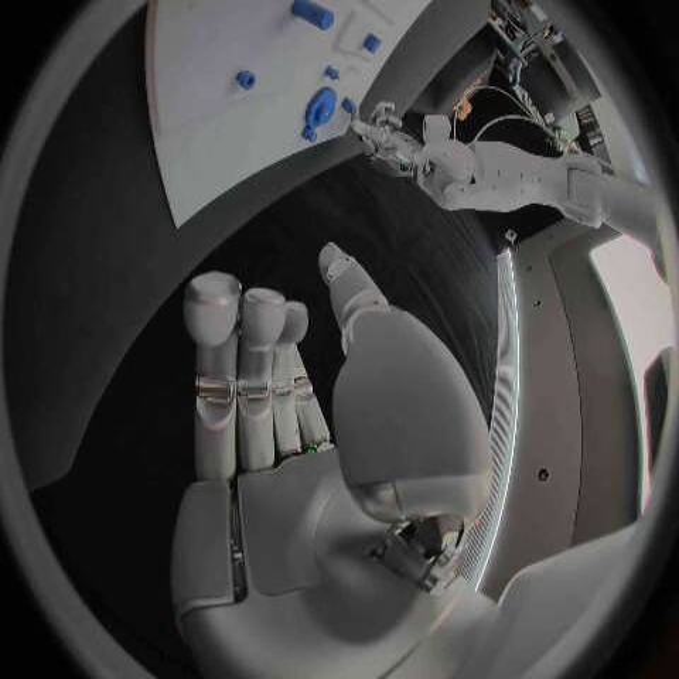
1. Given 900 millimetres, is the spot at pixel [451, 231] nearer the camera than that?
no
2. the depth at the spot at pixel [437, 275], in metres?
Looks like 1.02 metres.
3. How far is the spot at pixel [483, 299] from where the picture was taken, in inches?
The depth is 53 inches.
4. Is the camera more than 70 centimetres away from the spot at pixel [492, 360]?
yes
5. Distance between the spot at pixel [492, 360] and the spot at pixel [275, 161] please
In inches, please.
Straight line: 66 inches.
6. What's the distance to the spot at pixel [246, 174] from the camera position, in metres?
Roughly 0.21 metres.
